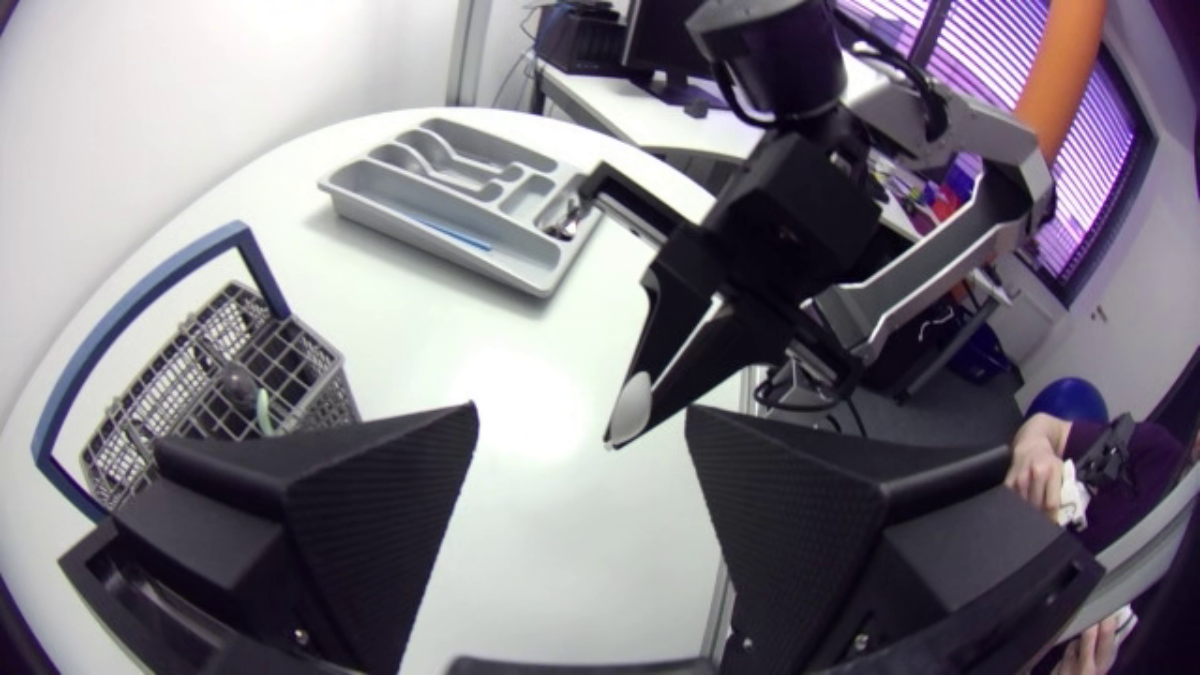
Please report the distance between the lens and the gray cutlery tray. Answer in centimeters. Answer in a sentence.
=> That's 58.8cm.
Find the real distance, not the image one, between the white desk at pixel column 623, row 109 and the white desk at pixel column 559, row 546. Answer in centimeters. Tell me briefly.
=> Approximately 105.5cm.
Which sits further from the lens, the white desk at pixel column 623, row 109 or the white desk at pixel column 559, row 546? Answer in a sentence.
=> The more distant is the white desk at pixel column 623, row 109.
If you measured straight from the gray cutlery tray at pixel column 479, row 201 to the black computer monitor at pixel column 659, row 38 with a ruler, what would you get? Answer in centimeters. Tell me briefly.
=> About 84.3cm, straight-line.
